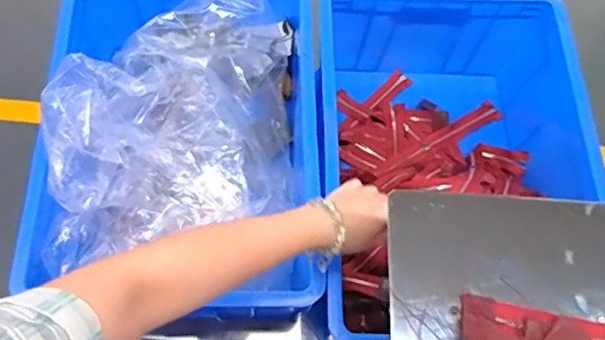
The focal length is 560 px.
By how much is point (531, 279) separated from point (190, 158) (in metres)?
0.478

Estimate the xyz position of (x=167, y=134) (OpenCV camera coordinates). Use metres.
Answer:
(-0.205, -0.053, 0.828)

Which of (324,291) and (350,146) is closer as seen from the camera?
(324,291)

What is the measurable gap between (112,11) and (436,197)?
1.987 feet

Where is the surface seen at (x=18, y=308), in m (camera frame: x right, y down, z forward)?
(-0.178, 0.087, 0.339)

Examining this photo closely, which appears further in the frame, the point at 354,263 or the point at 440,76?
the point at 440,76

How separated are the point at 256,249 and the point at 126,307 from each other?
0.123 meters

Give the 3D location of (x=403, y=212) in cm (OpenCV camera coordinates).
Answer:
(8.8, 3.7, 49.5)

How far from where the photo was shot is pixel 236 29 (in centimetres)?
91.0

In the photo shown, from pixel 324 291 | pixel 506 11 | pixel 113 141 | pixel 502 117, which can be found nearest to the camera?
pixel 324 291

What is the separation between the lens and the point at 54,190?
0.689 meters

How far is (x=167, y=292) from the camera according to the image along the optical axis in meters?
0.443

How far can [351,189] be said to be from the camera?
24.85 inches

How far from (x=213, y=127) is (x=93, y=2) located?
0.267m

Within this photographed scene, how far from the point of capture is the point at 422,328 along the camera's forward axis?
45.8 centimetres

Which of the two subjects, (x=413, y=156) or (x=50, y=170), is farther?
(x=413, y=156)

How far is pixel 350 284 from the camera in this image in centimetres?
74.4

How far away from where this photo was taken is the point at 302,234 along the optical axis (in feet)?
1.717

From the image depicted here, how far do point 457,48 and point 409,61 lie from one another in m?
0.083

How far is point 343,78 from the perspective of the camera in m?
1.004

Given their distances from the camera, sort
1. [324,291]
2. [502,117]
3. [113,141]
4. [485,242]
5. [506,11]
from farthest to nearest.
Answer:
1. [502,117]
2. [506,11]
3. [113,141]
4. [324,291]
5. [485,242]

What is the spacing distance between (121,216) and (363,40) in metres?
0.481

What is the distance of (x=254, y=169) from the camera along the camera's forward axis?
2.859 feet
